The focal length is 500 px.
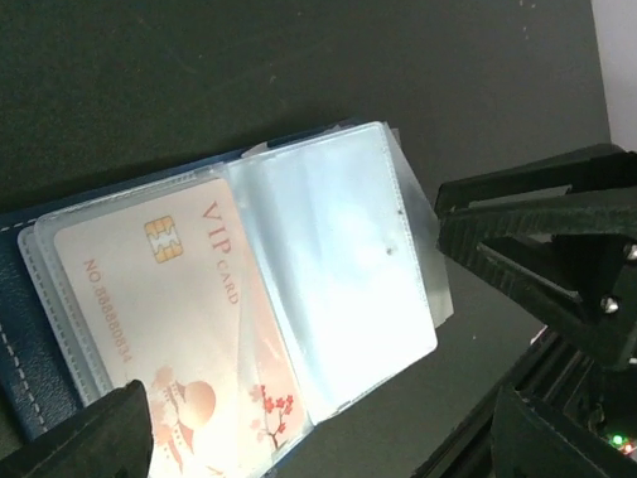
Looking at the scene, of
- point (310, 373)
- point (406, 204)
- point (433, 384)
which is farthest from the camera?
point (433, 384)

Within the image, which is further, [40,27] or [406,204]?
[406,204]

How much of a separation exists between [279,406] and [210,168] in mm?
78

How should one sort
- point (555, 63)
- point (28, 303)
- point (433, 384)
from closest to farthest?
point (28, 303) → point (433, 384) → point (555, 63)

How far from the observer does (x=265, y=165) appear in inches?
6.45

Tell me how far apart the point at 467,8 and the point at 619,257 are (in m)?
0.214

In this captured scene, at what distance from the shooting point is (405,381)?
0.754 feet

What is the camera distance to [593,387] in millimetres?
408

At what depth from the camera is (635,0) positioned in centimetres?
58.2

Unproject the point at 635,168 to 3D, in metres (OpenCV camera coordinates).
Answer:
(0.127, -0.028, 0.197)

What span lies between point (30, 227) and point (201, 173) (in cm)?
4.8

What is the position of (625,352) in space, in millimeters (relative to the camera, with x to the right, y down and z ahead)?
(107, 40, 170)

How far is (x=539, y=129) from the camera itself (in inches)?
15.67

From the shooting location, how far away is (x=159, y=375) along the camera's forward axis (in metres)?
0.129

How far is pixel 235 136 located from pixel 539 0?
1.252 ft

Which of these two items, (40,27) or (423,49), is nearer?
(40,27)

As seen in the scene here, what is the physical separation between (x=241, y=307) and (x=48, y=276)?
2.17 inches

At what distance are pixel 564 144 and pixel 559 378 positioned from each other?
210 millimetres

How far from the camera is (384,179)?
19.2 cm

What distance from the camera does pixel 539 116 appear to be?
1.314 feet

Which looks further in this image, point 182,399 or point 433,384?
point 433,384

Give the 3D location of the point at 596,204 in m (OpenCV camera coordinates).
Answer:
(0.092, -0.011, 0.163)

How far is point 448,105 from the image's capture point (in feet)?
0.931
